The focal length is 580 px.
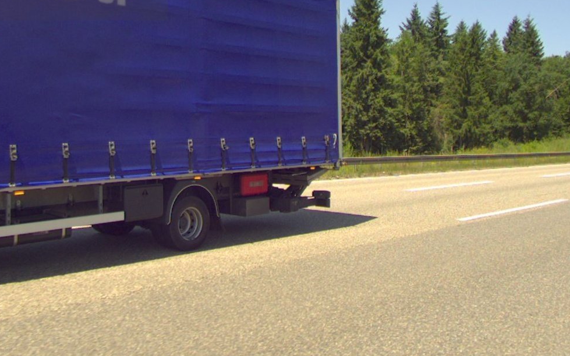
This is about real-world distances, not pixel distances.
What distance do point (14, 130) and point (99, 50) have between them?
1.33m

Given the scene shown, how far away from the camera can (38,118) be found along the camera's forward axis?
5701 mm

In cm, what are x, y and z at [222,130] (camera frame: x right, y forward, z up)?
(-85, 786, 62)

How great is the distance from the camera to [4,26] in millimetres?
5497

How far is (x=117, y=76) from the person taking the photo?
6.49 metres

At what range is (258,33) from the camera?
8353 millimetres

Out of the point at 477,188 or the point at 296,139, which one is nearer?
the point at 296,139

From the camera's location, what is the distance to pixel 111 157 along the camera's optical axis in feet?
21.3

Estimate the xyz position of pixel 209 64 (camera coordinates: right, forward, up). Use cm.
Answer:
(-100, 765, 146)

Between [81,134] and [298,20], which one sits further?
[298,20]

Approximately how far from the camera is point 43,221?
5.92 meters

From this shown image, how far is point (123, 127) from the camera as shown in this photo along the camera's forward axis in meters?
6.57

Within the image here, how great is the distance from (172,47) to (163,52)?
147 mm

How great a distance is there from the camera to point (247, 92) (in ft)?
26.9

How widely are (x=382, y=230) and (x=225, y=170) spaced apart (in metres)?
3.20

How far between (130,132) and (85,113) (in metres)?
0.70

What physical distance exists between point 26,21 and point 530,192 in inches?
609

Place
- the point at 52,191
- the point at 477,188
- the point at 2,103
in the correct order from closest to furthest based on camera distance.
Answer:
the point at 2,103
the point at 52,191
the point at 477,188

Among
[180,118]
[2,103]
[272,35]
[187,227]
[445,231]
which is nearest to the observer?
[2,103]

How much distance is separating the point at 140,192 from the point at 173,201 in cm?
46

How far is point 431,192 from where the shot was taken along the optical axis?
17253 mm

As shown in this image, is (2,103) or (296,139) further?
(296,139)

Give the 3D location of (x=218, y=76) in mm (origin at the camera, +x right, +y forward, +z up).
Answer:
(-905, 7744, 1320)
